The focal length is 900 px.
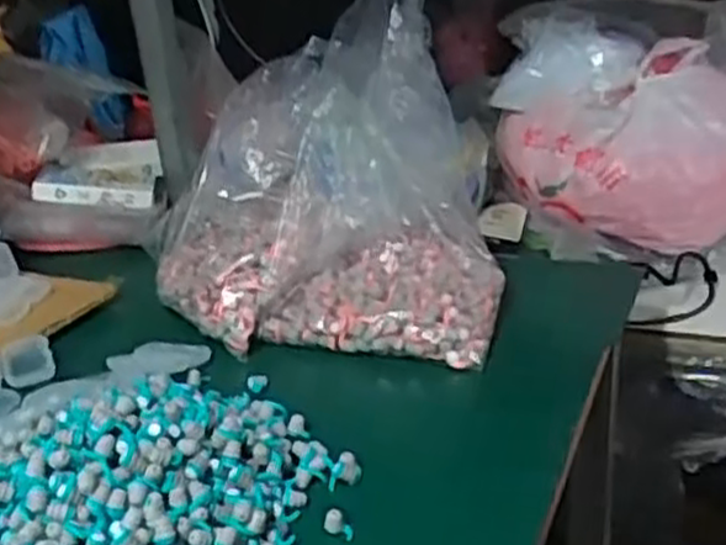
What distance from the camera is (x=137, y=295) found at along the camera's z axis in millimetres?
870

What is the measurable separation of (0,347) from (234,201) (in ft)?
0.790

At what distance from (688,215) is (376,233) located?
0.630 meters

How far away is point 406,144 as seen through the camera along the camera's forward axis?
0.765 metres

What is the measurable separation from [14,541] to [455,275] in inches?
16.16

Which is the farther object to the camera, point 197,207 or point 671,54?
point 671,54

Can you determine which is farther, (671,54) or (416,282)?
(671,54)

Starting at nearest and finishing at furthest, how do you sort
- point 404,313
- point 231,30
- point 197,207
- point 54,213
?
1. point 404,313
2. point 197,207
3. point 54,213
4. point 231,30

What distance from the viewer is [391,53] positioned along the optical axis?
69.8cm

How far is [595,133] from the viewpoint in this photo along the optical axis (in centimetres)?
106.7

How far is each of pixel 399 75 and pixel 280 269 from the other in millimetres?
181

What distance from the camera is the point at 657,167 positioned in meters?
1.131

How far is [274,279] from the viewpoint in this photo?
72.3 cm

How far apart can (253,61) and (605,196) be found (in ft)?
2.215

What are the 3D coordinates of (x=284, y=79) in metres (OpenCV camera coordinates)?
(-0.073, -0.178, 0.842)

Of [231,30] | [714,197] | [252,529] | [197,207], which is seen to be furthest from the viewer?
[231,30]

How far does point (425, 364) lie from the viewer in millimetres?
687

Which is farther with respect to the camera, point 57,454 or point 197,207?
point 197,207

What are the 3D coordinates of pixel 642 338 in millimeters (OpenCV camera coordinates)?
(268, 64, 866)

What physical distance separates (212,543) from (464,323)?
11.02 inches

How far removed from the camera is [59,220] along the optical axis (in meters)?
0.928

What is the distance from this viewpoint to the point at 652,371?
873mm

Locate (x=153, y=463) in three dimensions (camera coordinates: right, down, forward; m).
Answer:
(-0.118, 0.107, 0.497)
